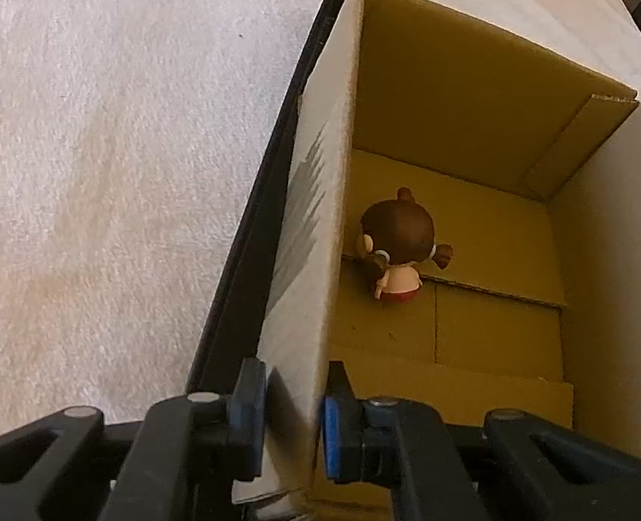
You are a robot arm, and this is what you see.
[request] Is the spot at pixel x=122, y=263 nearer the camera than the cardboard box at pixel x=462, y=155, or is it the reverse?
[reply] the spot at pixel x=122, y=263
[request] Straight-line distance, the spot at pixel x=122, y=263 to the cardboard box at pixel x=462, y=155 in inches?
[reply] 6.8 inches
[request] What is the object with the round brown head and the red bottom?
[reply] It is a small toy figure with brown hair tied in tufts.
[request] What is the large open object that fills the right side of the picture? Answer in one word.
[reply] Box
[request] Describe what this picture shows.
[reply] A black gripper is at the edge of an open cardboard box with a small brown-headed figure inside, next to a pale, soft-looking surface.
